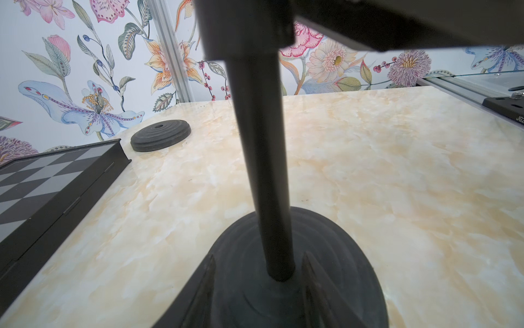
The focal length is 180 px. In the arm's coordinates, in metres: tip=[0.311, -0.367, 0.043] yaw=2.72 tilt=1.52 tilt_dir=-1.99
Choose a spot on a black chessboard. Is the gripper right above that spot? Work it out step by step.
Black chessboard: at (50, 181)
Where the gripper would land: (268, 305)
Error right in the image ≈ -0.234 m
Error up in the image ≈ 0.109 m
Image right, in the arm's axes = (cos(yaw), sin(yaw)) = (cos(2.72), sin(2.72)) = (-0.912, 0.409)
Image up, in the arm's axes = (-sin(yaw), cos(yaw)) = (-0.409, -0.912)
Move = error right * image right + error up * image up = -0.234 * (-0.912, 0.409) + 0.109 * (-0.409, -0.912) = (0.169, -0.195) m
New position = tip + move = (0.311, -0.367) + (0.169, -0.195) = (0.480, -0.562) m
Distance to move = sqrt(0.169^2 + (-0.195)^2) = 0.258 m
Lined up (within 0.02 m)? 0.258 >= 0.02, so no
